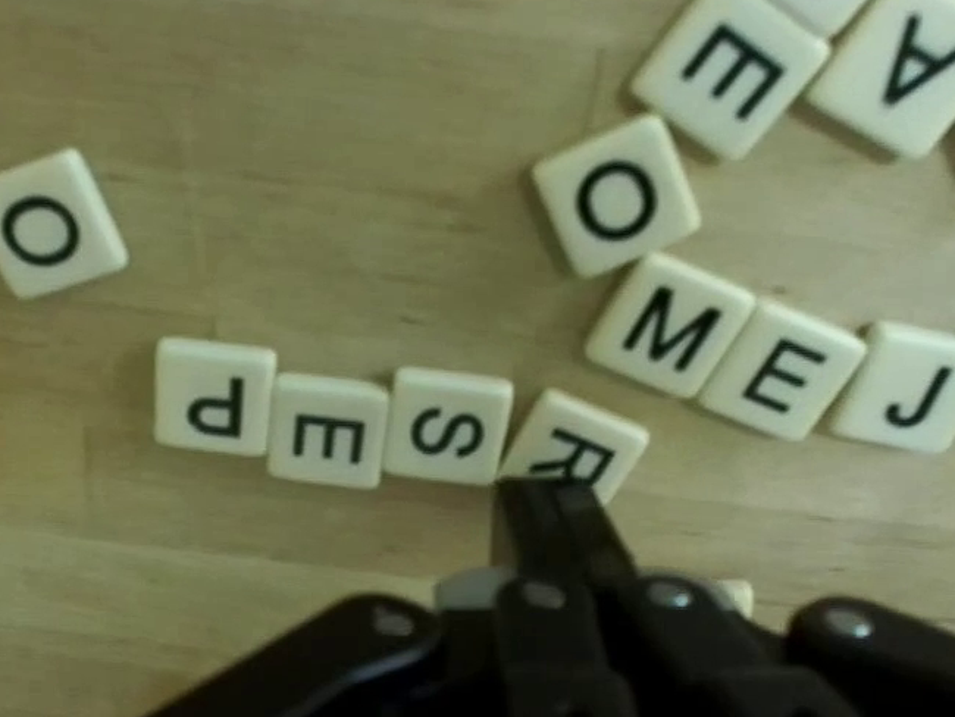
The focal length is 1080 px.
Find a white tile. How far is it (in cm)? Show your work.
Pixel: (736, 59)
Opposite edges: (672, 26), (786, 109)
Size in pixels = √((786 − 672)² + (109 − 26)²) = 141 px
True size ≈ 1.9 cm
Depth = focal length × true size / size in pixels = 1080 × 1.9 / 141 = 14.6 cm
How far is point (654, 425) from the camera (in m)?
0.174
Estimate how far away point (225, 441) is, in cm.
17.6
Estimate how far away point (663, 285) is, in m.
0.157
